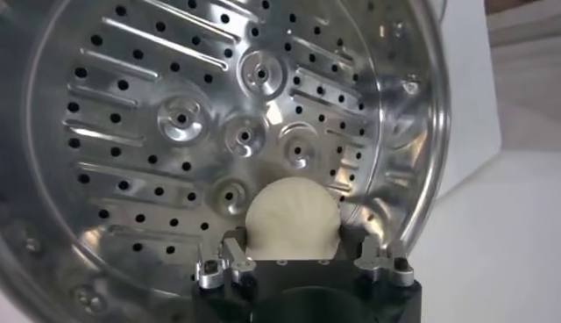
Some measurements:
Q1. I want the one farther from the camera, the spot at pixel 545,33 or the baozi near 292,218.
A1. The spot at pixel 545,33

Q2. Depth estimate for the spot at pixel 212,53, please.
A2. Approx. 0.213 m

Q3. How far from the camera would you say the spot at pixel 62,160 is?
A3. Approx. 0.188 m

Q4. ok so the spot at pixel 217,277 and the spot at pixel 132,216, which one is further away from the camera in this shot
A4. The spot at pixel 132,216

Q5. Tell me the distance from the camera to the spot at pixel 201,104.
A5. Approx. 0.217 m

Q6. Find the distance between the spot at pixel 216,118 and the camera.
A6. Approx. 0.224 m

